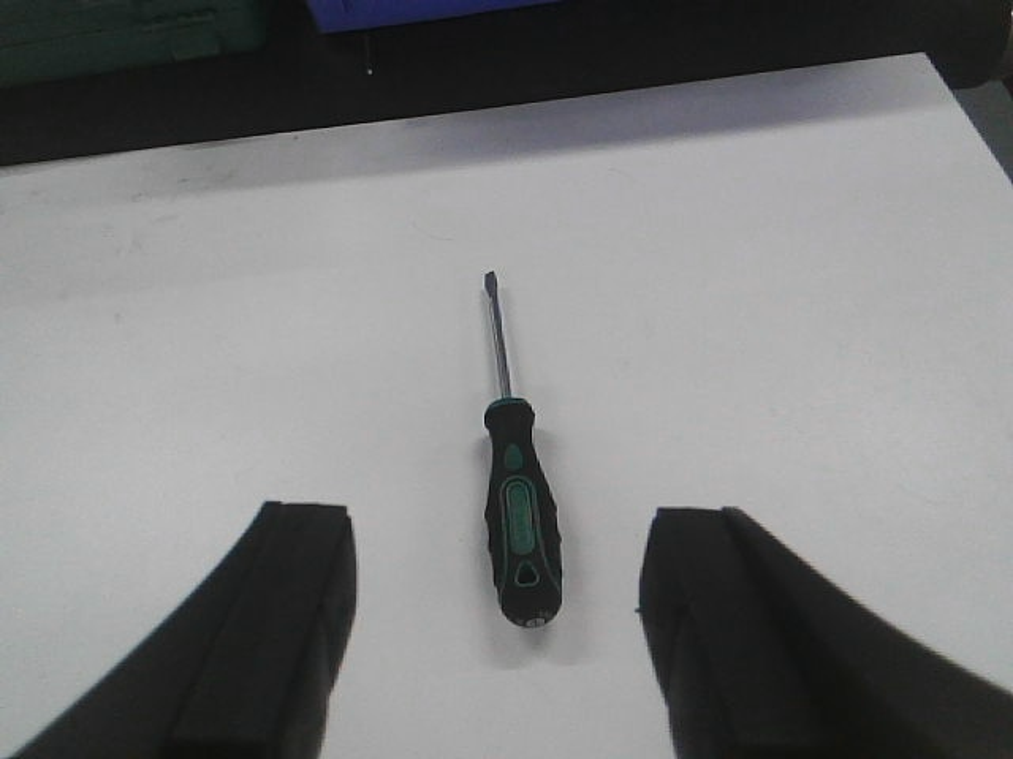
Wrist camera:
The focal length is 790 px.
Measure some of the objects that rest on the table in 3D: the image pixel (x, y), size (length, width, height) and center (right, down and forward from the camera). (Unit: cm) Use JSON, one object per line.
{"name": "black green screwdriver", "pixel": [521, 511], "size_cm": [15.5, 2.9, 3.3], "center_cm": [0.4, 3.9, 36.6]}

